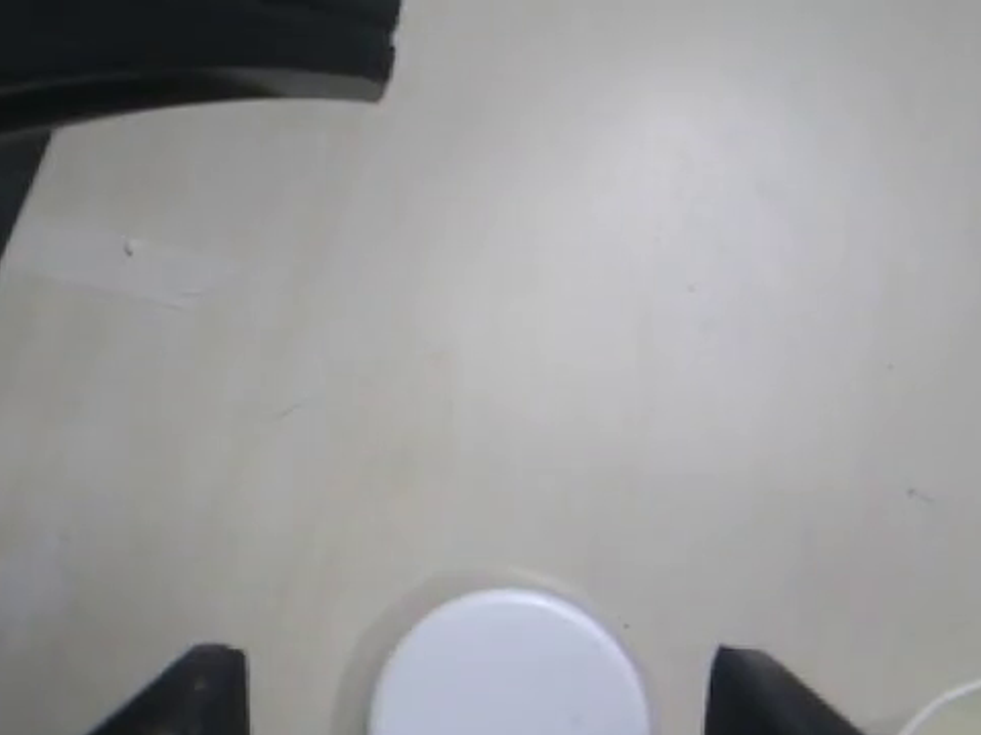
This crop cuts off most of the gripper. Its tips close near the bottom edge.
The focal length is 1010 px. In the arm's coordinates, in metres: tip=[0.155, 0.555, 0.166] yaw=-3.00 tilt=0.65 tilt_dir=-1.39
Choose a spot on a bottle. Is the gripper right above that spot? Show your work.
Bottle: pixel (513, 731)
Going straight down, the gripper lands at: (482, 721)
Error right in the picture ~ 0.004 m
Error up in the picture ~ -0.002 m
Picture right, in the arm's axes = (cos(yaw), sin(yaw)) = (cos(-3.00), sin(-3.00)) = (-0.990, -0.141)
Picture up, in the arm's axes = (-sin(yaw), cos(yaw)) = (0.141, -0.990)
Move = error right * picture right + error up * picture up = 0.004 * (-0.990, -0.141) + (-0.002) * (0.141, -0.990) = (-0.004, 0.001) m
Goal = tip + move = (0.155, 0.555) + (-0.004, 0.001) = (0.151, 0.556) m
Distance to move = sqrt((-0.004)**2 + 0.001**2) = 0.004 m
Lined up (within 0.02 m)? 0.004 < 0.02, so yes
